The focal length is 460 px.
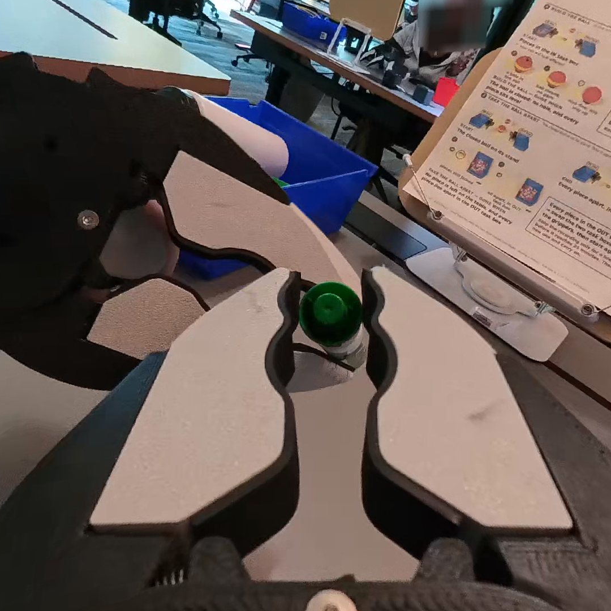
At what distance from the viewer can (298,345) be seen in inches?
6.21

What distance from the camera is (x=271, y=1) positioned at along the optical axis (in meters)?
4.180

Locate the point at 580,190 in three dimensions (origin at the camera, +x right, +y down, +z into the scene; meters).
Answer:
(0.303, -0.127, 0.481)

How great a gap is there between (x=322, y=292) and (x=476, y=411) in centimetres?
6.2

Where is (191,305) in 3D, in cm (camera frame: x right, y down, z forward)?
(-3.7, 0.0, 15.2)

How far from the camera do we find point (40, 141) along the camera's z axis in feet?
0.450

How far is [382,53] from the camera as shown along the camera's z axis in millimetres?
2211

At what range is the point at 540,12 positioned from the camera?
0.517 metres

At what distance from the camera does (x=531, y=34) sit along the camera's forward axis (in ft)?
1.697

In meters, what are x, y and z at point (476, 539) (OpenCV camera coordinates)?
(0.024, 0.032, 0.062)

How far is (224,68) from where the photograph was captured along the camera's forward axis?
13.868 ft

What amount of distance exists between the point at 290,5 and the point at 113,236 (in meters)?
2.573

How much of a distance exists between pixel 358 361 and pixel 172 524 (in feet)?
0.378

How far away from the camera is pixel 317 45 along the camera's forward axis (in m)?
2.230

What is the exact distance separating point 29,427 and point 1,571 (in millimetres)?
260

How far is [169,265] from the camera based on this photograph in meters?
0.190
